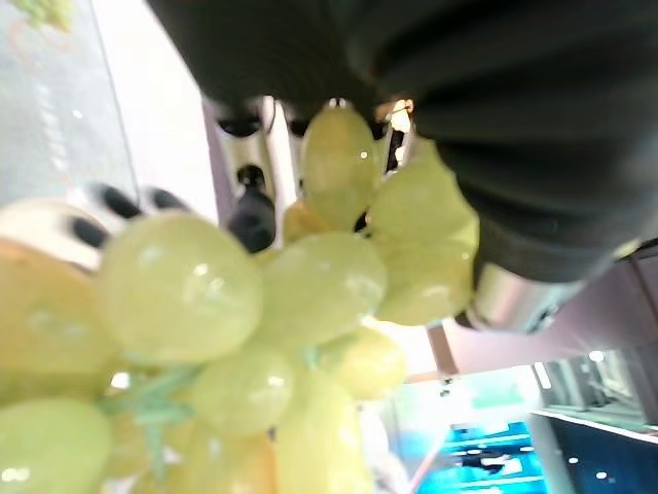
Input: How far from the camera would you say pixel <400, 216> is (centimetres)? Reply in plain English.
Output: The estimated depth of pixel <400, 216> from the camera is 9.0 centimetres.
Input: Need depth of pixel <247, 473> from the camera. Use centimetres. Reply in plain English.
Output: Pixel <247, 473> appears at a camera distance of 7.7 centimetres.
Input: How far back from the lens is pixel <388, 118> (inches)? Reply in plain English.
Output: From where the picture was taken, pixel <388, 118> is about 3.9 inches away.
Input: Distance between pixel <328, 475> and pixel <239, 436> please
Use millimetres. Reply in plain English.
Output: The real-world distance between pixel <328, 475> and pixel <239, 436> is approximately 24 millimetres.
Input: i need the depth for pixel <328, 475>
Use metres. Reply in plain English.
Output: In this image, the depth of pixel <328, 475> is roughly 0.069 metres.
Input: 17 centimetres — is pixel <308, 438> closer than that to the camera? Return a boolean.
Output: true
